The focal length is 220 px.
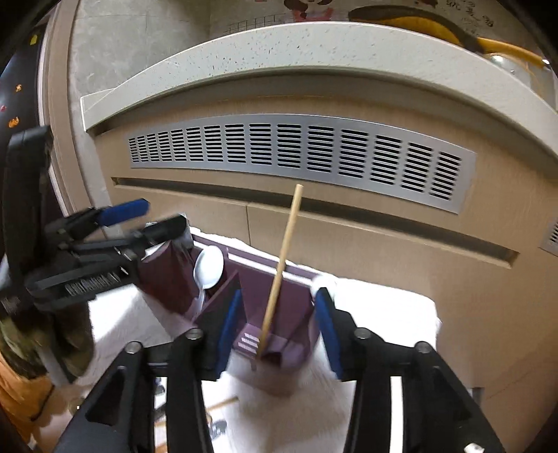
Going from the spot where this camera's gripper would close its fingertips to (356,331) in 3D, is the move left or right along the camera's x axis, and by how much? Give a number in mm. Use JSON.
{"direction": "right", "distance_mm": 33}

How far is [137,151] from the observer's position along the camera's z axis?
1.115ft

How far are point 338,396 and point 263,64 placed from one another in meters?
0.352

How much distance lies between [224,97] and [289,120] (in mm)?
95

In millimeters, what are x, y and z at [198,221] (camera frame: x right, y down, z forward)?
(-147, -27, 380)

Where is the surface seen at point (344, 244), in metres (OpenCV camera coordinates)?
(0.091, 0.011, 0.283)

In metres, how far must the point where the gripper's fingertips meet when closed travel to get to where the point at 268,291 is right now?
0.070

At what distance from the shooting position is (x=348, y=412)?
6.07 inches

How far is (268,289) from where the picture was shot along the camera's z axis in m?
0.194

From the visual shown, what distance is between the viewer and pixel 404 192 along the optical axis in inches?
8.23

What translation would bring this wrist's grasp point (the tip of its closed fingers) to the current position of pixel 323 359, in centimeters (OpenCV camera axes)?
(5.0, 10.2, 8.1)

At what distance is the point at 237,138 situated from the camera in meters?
0.254

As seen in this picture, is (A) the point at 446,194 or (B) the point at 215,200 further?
(B) the point at 215,200

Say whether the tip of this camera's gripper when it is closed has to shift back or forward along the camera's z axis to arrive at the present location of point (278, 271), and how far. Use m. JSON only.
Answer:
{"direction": "forward", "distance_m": 0.048}

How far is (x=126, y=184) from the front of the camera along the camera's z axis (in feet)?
1.436

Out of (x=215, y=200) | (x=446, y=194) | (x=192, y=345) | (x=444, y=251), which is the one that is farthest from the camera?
(x=215, y=200)

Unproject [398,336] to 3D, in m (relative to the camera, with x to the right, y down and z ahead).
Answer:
(0.154, 0.127, 0.220)

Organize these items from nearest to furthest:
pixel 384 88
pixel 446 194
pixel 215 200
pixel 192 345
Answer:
pixel 192 345 → pixel 384 88 → pixel 446 194 → pixel 215 200

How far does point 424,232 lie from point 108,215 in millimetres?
364

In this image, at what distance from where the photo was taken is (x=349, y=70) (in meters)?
0.149

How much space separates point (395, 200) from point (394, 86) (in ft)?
0.423

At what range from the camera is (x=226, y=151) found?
0.890 ft

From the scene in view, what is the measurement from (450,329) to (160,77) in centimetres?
64.1

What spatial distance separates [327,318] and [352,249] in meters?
0.199

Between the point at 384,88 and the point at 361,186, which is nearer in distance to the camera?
the point at 384,88

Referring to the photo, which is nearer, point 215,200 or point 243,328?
point 243,328

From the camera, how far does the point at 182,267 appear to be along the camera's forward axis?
235mm
